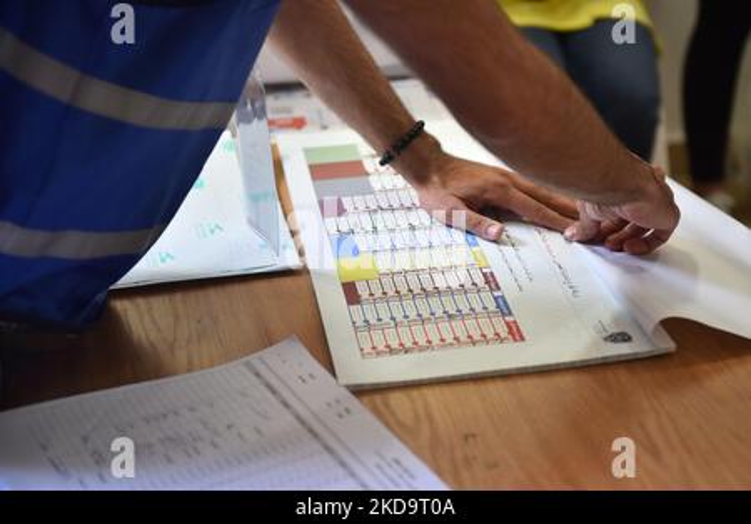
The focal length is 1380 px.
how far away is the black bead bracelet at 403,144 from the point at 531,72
They're about 267 mm apart.
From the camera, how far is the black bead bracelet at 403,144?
I'd estimate 1301 mm.
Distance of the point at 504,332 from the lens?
1106 mm, roughly.
